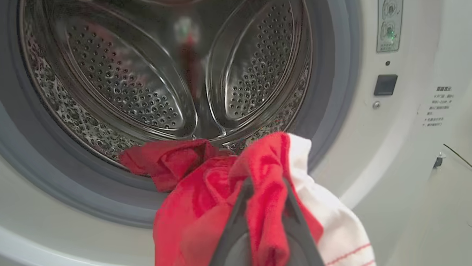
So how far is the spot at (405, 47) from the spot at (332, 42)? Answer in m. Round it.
about 0.07 metres

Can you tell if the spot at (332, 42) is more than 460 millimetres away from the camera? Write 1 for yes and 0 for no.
0

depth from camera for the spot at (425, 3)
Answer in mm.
about 206 millimetres

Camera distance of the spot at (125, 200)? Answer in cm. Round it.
about 28 centimetres

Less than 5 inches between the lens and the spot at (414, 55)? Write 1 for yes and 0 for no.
0

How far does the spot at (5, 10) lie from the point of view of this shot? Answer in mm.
about 214 millimetres

